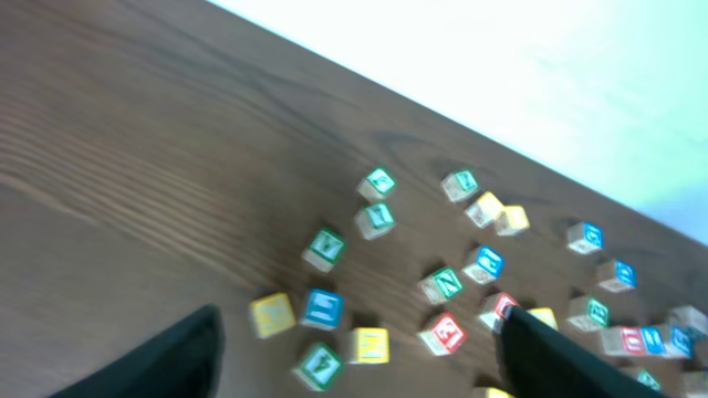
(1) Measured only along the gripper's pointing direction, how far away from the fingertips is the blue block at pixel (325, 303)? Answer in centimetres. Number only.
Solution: 19.2
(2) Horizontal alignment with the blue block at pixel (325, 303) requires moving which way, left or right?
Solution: left
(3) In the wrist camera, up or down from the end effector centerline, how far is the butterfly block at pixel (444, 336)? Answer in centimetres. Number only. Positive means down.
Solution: 21.2
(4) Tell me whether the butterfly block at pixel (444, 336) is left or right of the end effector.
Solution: right
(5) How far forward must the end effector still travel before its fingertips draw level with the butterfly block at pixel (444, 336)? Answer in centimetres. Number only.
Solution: 19.4
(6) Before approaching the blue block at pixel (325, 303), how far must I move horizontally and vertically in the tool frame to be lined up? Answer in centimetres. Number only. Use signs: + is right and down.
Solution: -2.9, 16.7
